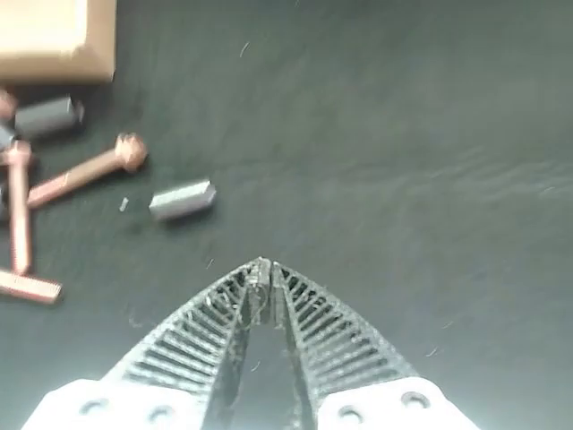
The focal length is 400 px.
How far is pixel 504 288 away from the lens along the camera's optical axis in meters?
0.244

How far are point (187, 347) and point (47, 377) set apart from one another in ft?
0.652

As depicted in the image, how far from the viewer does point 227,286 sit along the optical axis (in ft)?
0.380

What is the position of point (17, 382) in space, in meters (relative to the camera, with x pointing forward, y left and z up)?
(0.236, 0.164, -0.098)

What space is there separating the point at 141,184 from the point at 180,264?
55 millimetres

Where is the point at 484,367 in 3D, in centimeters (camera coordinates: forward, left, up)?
(23.9, -11.1, -9.0)

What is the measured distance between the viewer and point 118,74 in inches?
10.19

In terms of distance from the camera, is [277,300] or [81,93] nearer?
[277,300]

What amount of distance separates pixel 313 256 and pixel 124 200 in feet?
0.396

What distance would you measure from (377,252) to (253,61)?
145mm

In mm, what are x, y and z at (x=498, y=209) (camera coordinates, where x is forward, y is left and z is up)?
(249, -124, 4)

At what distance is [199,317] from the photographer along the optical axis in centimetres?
10.2

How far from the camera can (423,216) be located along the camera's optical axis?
0.815 ft

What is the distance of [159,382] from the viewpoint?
84 millimetres

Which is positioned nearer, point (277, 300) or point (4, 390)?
point (277, 300)

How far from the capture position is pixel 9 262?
243 mm

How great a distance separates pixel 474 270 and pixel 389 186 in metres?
0.072

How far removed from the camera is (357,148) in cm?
25.3

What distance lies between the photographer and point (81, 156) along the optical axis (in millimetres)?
251

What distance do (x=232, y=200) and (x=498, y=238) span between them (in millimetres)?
164
